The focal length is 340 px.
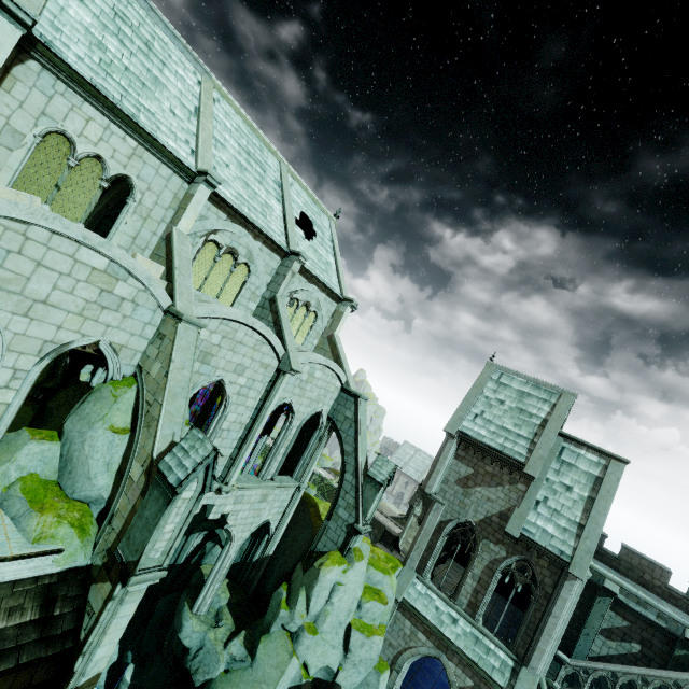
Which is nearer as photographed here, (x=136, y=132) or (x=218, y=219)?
(x=136, y=132)

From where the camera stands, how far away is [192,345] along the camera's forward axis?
10984mm

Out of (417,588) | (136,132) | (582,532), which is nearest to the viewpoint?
(136,132)

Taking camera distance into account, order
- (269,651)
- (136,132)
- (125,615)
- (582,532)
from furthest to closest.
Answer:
(582,532)
(269,651)
(136,132)
(125,615)

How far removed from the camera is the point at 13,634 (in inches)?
301

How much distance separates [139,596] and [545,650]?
61.2 feet

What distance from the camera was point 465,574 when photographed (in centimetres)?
1927

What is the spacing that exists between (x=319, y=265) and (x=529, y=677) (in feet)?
78.5

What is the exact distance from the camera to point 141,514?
28.2 feet

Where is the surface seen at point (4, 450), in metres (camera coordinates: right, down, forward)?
(-9.38, 2.93, 9.52)

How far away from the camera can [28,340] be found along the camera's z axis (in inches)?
354

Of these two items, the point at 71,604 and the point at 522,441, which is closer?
the point at 71,604

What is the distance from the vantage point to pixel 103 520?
1024 cm

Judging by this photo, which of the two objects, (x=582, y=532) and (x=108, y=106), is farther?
(x=582, y=532)

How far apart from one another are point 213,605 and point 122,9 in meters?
27.7

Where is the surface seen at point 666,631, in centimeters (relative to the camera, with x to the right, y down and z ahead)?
(1591, 1416, 1700)

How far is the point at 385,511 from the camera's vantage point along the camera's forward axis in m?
71.4

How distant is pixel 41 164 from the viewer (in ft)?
56.8

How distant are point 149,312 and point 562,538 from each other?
21.7m

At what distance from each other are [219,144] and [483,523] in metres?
24.3

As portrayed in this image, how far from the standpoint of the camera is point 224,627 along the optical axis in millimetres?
17469

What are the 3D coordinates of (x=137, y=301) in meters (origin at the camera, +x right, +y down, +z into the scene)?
(-6.39, -1.31, 10.62)

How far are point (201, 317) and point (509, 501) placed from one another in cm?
1881
